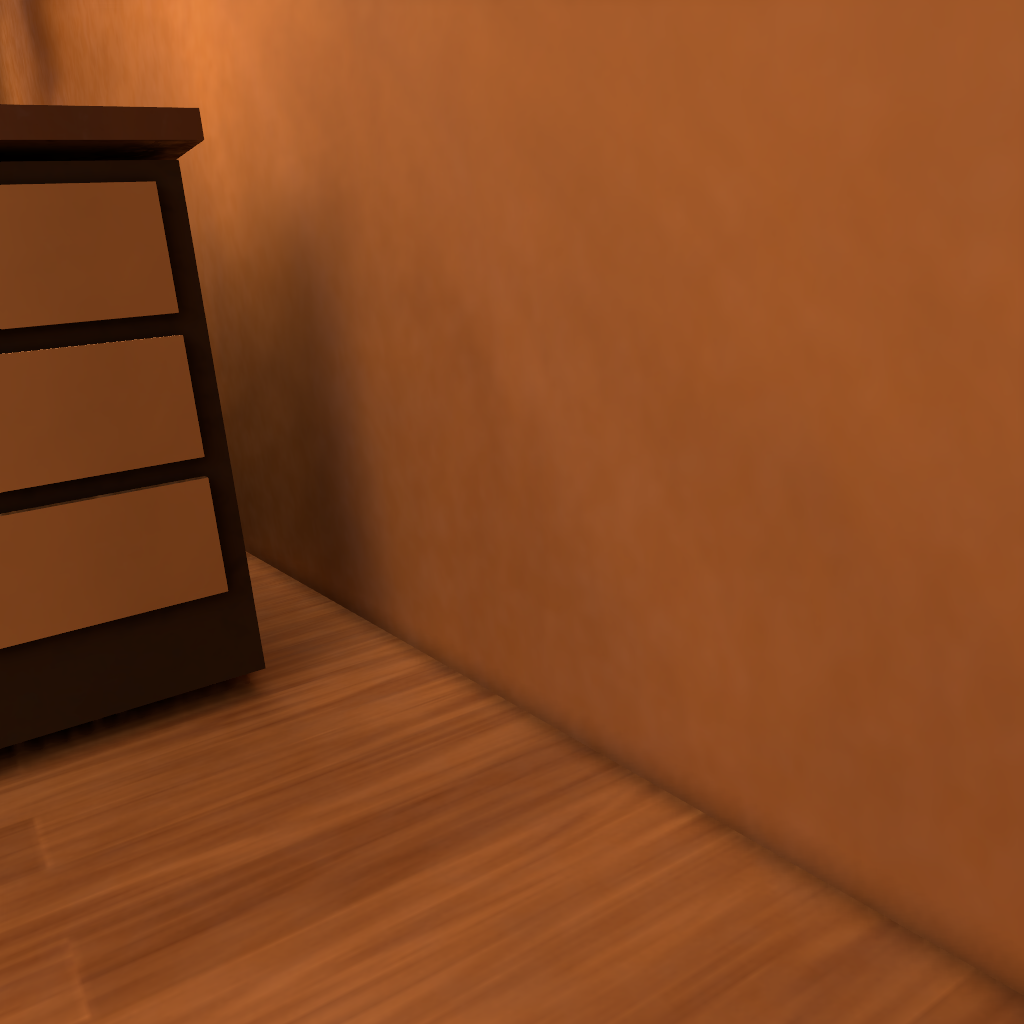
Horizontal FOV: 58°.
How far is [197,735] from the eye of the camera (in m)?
1.307

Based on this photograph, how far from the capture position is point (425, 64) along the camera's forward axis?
3.774 ft

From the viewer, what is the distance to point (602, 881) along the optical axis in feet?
2.947

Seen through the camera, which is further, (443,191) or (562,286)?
(443,191)

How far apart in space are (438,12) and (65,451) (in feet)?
2.372

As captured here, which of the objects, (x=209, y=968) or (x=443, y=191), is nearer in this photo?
(x=209, y=968)

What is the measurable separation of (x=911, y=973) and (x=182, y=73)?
204.4 cm

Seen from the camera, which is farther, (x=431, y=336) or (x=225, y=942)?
(x=431, y=336)

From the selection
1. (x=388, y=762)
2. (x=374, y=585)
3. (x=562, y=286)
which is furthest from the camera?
(x=374, y=585)

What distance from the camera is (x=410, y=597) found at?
5.009 feet

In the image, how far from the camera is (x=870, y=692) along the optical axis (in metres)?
0.775

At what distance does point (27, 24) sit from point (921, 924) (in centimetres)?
386.3

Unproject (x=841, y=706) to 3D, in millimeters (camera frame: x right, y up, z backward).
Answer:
(286, -169, -804)

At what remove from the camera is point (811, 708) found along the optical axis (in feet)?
2.736

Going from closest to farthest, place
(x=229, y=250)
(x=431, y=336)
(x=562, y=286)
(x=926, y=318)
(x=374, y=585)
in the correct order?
(x=926, y=318)
(x=562, y=286)
(x=431, y=336)
(x=374, y=585)
(x=229, y=250)

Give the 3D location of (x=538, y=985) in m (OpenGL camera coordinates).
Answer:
(0.022, -0.395, -0.772)

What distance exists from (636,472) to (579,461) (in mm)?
98

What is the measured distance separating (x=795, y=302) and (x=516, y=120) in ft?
1.422

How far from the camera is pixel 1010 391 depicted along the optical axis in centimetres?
62.4

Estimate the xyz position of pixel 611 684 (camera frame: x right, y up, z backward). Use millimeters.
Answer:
(117, -203, -1091)

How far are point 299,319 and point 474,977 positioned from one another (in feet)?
4.000

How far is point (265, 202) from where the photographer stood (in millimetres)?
1706

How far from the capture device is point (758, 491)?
0.833 metres
